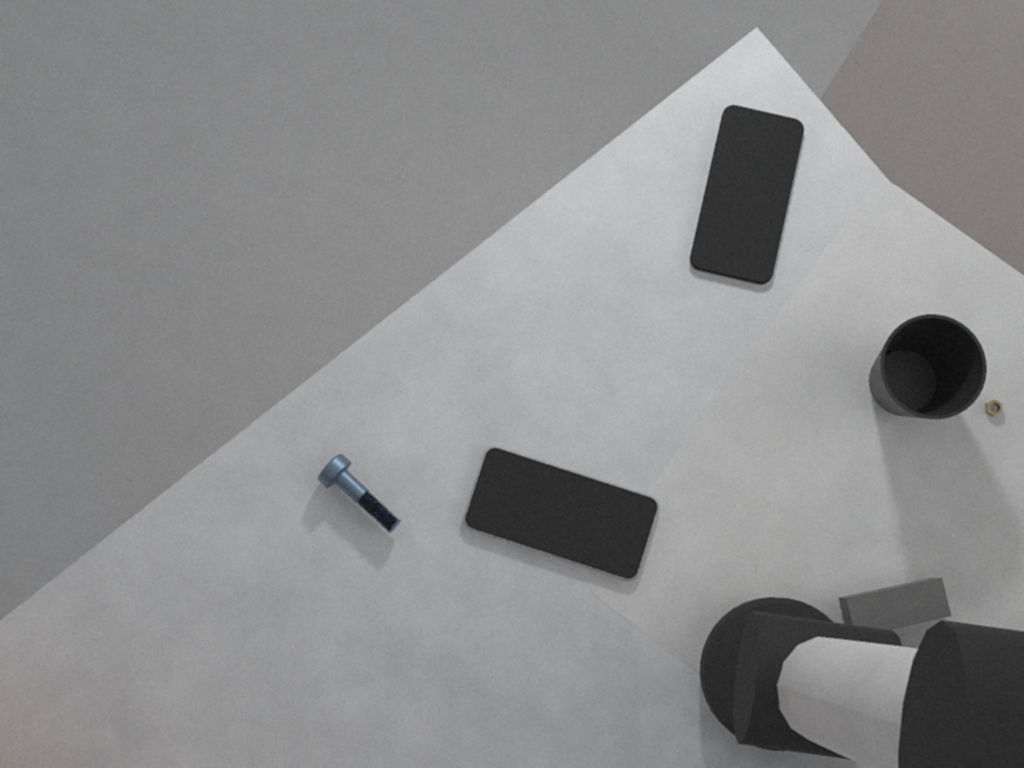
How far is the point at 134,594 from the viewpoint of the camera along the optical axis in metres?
1.251

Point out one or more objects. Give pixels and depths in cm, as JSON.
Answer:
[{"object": "bolt", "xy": [356, 491], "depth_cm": 123.9}, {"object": "cup", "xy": [929, 369], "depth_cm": 127.1}]

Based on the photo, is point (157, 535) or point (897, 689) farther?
point (157, 535)

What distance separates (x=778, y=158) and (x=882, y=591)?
0.385m

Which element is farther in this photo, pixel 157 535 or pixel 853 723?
pixel 157 535

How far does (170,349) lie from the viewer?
2107 millimetres

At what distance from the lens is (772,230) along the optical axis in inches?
50.54

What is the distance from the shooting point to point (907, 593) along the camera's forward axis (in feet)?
4.001

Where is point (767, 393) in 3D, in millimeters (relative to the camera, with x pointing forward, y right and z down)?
(1273, 222, 8)

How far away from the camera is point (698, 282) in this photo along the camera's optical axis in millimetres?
1286

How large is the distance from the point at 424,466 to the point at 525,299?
0.170 metres

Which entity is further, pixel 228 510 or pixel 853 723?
pixel 228 510

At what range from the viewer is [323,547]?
4.121 feet

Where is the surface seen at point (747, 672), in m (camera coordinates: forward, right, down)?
(1.059, 0.170, 0.208)

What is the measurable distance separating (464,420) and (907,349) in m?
0.388

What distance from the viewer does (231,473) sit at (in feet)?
4.148

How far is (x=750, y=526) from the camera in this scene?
1257mm

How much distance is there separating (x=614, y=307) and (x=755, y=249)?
133mm
